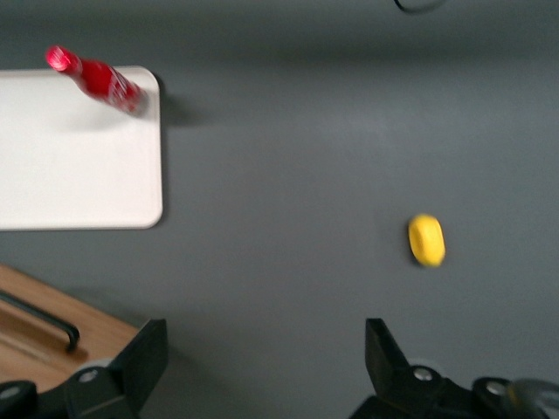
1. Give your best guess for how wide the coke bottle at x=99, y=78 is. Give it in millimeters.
Looks like 48 mm.
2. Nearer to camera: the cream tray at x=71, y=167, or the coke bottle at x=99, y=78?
That's the coke bottle.
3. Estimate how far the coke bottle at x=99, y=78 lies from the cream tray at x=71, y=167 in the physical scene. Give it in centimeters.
Approximately 20 cm.
